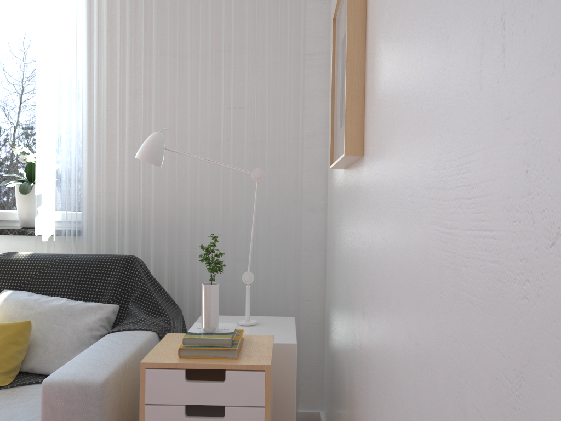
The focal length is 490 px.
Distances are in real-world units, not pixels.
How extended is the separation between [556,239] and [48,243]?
2372 mm

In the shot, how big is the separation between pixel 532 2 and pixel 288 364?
144cm

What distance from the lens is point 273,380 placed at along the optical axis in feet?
5.10

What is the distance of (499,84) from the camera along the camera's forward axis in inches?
17.9

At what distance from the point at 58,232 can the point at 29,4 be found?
4.26 feet

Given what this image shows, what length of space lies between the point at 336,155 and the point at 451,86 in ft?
3.06

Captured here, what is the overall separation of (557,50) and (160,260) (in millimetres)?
2124

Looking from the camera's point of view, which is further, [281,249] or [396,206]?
[281,249]

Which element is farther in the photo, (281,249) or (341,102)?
(281,249)

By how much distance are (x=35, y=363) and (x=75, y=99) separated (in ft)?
4.06

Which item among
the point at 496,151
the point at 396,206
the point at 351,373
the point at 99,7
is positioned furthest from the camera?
the point at 99,7

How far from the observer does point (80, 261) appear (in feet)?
6.78

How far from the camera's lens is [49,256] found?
2088mm

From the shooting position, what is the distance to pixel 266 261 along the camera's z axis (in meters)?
2.33

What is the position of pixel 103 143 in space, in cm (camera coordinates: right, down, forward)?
(-84, -36, 231)

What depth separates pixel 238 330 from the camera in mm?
1525

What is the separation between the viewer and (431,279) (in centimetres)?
66

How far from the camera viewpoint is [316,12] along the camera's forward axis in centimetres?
236

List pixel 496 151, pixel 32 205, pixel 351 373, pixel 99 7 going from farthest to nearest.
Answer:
1. pixel 32 205
2. pixel 99 7
3. pixel 351 373
4. pixel 496 151

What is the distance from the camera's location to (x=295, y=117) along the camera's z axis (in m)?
2.28

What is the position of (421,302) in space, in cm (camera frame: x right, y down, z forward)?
(20, 12, 71)

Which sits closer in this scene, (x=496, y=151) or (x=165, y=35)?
(x=496, y=151)

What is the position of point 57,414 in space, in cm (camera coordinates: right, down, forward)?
(-58, 51, 126)
